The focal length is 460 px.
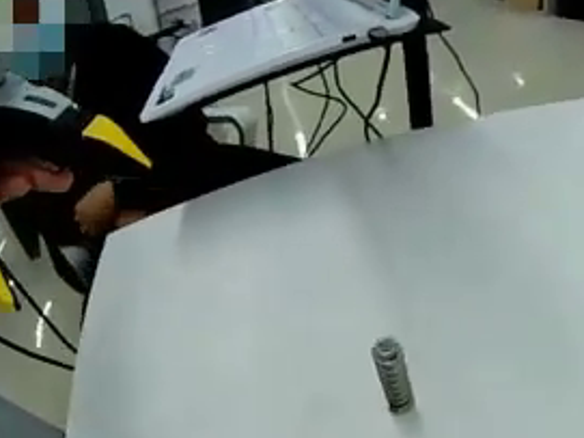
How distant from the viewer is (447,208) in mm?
386

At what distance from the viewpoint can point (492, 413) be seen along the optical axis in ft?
0.724

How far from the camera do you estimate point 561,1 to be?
3714 mm

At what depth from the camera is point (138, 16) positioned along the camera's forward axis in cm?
551.0

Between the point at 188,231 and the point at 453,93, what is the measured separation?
8.067 ft

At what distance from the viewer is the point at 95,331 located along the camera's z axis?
1.283ft

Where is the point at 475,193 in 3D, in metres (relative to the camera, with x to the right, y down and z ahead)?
(0.165, -0.026, 0.394)

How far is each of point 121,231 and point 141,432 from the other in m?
0.291

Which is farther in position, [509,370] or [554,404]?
[509,370]

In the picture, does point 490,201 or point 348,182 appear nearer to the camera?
point 490,201

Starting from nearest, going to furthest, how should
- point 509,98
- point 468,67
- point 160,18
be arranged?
1. point 509,98
2. point 468,67
3. point 160,18

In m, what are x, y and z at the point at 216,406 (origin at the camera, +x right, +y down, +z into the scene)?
(-0.056, 0.120, 0.285)

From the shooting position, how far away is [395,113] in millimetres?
2390

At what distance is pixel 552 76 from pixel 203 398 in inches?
120.10

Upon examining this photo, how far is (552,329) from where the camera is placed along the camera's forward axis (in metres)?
0.252

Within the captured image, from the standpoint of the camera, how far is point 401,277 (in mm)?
332

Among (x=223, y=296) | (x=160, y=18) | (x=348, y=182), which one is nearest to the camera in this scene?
(x=223, y=296)

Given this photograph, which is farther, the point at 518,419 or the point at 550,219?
the point at 550,219

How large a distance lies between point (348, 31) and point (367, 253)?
0.662 ft

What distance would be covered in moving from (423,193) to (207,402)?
0.868 ft

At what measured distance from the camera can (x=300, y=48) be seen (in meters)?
0.397

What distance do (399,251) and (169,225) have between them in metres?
0.268

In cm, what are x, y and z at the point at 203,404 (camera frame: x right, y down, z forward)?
(-6.6, 12.0, 29.1)
